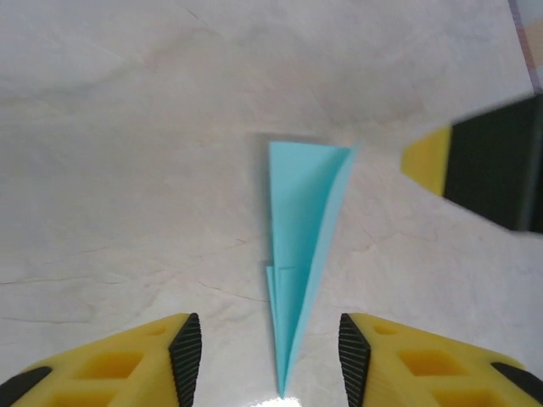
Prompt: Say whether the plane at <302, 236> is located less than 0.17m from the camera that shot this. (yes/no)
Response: no

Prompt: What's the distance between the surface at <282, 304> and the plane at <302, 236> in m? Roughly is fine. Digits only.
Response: 0.06

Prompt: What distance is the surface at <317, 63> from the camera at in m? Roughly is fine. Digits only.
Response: 0.33

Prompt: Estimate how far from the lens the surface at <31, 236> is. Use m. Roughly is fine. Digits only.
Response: 0.19

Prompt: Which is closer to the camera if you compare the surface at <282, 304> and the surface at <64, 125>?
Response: surface at <64, 125>

